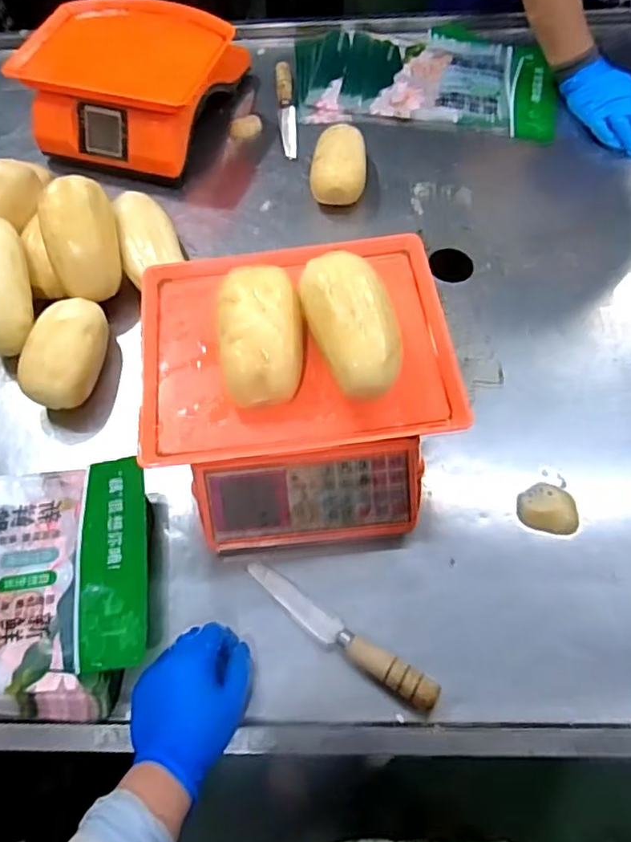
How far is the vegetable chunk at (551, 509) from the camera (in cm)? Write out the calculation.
Edge pixels: (516, 510), (578, 510)
Real span parallel to the image plane ≈ 6.4 cm
Apparent span = 578 - 516 = 62 px
Focal length ≈ 600 px
Depth = focal length * real span / apparent span = 600 * 6.4 / 62 = 61.9 cm
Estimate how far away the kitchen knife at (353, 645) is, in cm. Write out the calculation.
Edge pixels: (249, 573), (437, 703)
Real span parallel to the image plane ≈ 21.1 cm
Apparent span = sqrt((437 - 249)^2 + (703 - 573)^2) = 229 px
Depth = focal length * real span / apparent span = 600 * 21.1 / 229 = 55.3 cm
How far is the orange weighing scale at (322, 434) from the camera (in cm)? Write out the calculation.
Edge pixels: (138, 415), (473, 413)
Real span parallel to the image plane ≈ 35.1 cm
Apparent span = sqrt((473 - 138)^2 + (415 - 413)^2) = 335 px
Depth = focal length * real span / apparent span = 600 * 35.1 / 335 = 62.9 cm
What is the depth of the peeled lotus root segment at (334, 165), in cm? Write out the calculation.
Edge pixels: (338, 123), (338, 207)
Real span parallel to the image plane ≈ 11.9 cm
Apparent span = 207 - 123 = 84 px
Depth = focal length * real span / apparent span = 600 * 11.9 / 84 = 85.0 cm
